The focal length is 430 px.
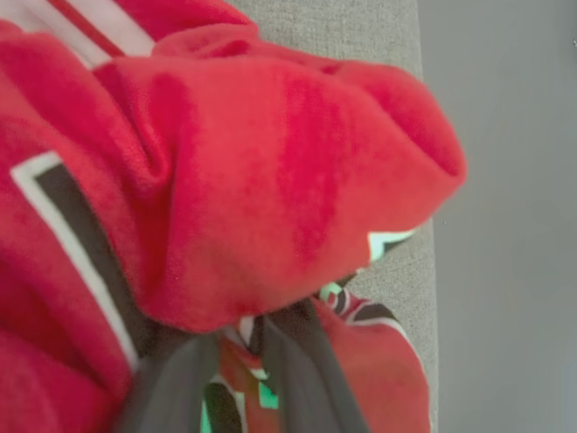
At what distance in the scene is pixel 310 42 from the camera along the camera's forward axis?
0.602 ft

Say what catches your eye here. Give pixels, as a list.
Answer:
- garment (245, 152)
- floor (551, 258)

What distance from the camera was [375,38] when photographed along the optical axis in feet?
0.675

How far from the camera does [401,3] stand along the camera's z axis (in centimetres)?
22.0

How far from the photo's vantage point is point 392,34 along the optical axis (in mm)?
214
